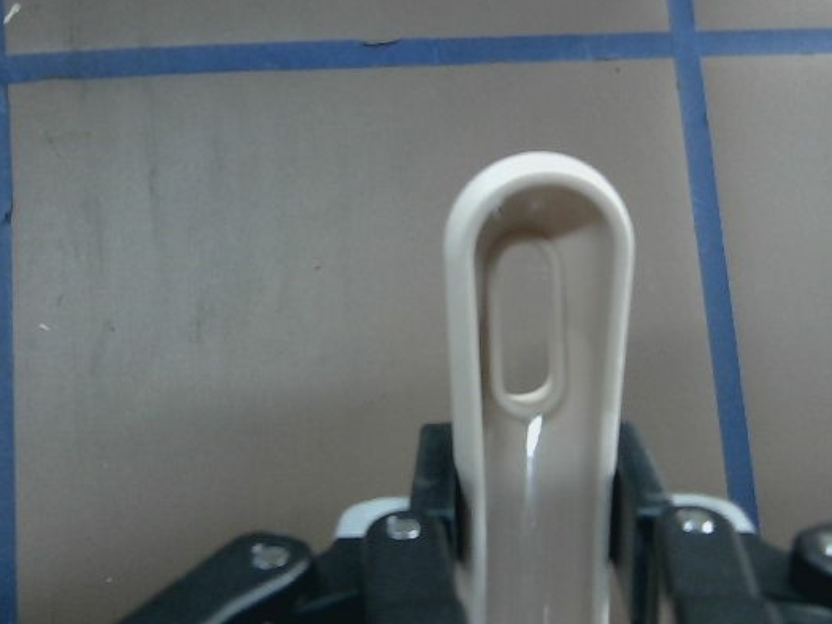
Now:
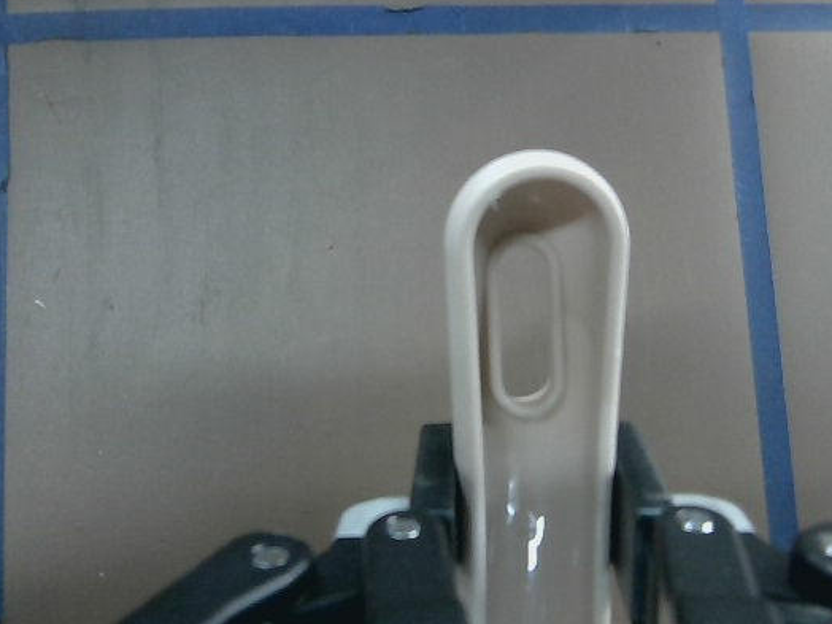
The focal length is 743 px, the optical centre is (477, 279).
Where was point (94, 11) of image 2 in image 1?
[89, 51]
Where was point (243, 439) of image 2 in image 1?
[240, 449]
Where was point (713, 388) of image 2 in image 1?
[676, 388]
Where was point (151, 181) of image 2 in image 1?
[147, 210]
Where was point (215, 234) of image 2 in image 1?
[208, 258]
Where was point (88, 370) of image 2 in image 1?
[91, 389]
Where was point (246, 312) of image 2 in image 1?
[240, 330]
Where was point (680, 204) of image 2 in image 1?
[641, 218]
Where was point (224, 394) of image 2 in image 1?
[221, 408]
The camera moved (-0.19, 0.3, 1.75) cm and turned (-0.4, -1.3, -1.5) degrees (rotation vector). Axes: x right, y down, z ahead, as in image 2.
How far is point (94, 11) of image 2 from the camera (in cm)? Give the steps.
Match in image 1: (89, 51)
Lens distortion: small
With the camera's turn undone = (89, 51) rotated by (0.4, 1.3, 1.5) degrees = (115, 38)
Shift in y = 38 - 11 = 27 px
Pixels from centre = 38 - 279 = -241 px
Depth = (focal length × move down - pixels from centre × move ahead) / shift = (743 × 0.3 - (-241) × 1.75) / 27 = (222.9 - (-421.75)) / 27 = 644.65 / 27 = 23.9 cm
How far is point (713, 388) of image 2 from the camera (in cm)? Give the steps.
Match in image 1: (676, 388)
Lens distortion: small
With the camera's turn undone = (676, 388) rotated by (0.4, 1.3, 1.5) degrees = (691, 389)
Shift in x = 691 - 713 = -22 px
Pixels from centre = 691 - 477 = 214 px
Depth = (focal length × move right - pixels from centre × move ahead) / shift = (743 × (-0.19) - 214 × 1.75) / (-22) = (-141.17 - 374.5) / (-22) = -515.67 / (-22) = 23.4 cm
